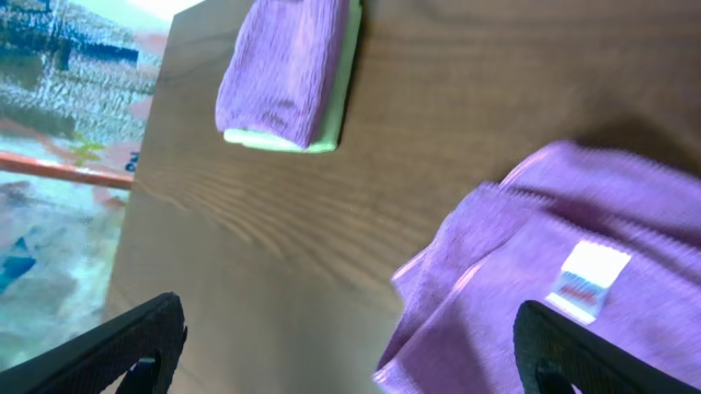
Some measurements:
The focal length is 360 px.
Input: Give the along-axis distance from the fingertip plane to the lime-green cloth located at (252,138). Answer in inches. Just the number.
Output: 11.0
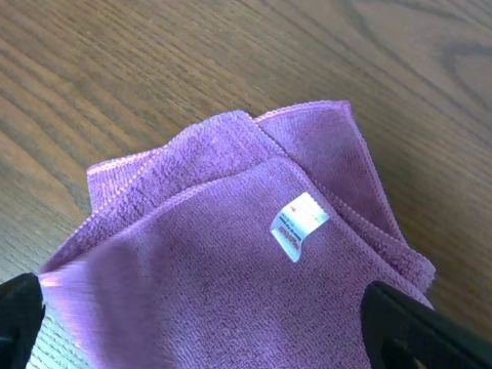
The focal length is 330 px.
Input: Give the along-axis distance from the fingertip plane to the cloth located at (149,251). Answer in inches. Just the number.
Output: 2.8
